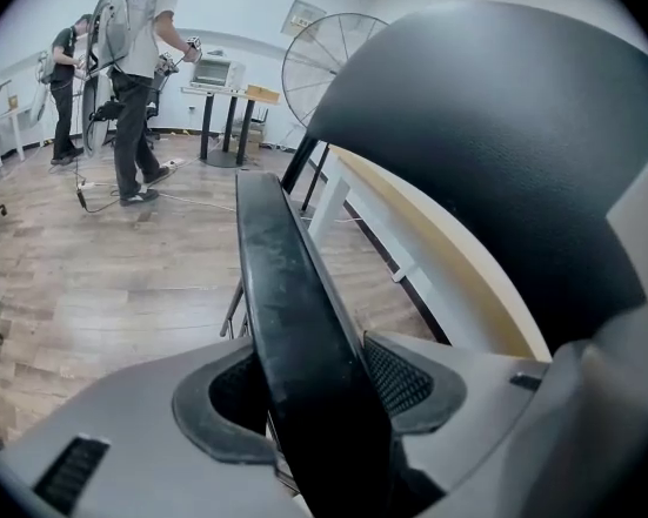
| point <431, 329> distance to camera (centimeters) | 119.2 |
| Euclidean distance point <189, 253> to point <175, 259> (centimeters) | 8.5 |
| point <427, 234> camera depth (centimeters) | 23.8 |
